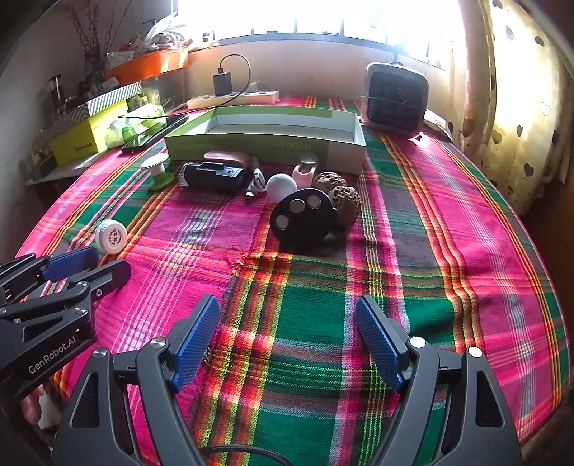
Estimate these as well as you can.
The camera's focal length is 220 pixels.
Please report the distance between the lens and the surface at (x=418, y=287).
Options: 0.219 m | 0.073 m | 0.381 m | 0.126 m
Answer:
0.126 m
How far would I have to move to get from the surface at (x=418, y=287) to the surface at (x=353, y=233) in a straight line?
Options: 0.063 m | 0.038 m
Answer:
0.063 m
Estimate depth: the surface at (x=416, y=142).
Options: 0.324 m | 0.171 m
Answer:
0.324 m
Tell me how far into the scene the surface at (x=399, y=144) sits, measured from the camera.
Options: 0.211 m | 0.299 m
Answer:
0.299 m
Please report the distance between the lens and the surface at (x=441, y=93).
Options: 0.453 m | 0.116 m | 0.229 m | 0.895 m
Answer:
0.453 m
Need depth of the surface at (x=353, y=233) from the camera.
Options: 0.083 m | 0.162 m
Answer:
0.162 m
